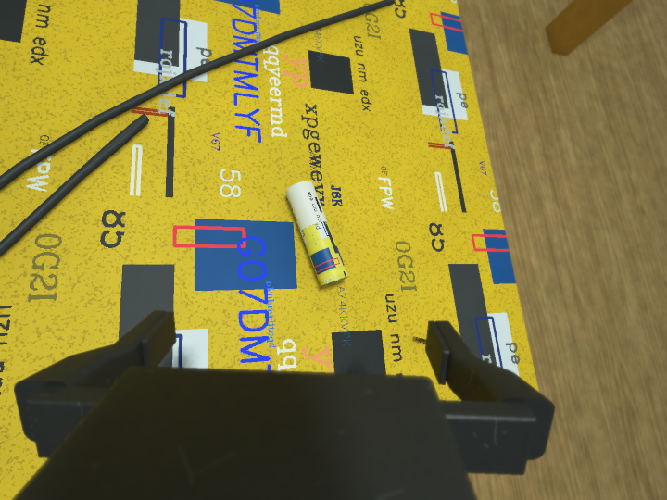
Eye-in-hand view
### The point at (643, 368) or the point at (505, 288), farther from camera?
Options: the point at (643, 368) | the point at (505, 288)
the point at (643, 368)

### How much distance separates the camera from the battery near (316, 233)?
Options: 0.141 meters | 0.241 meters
0.241 meters

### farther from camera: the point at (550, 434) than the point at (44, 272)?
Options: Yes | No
Yes

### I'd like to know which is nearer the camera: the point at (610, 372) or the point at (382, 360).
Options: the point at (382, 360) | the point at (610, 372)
the point at (382, 360)

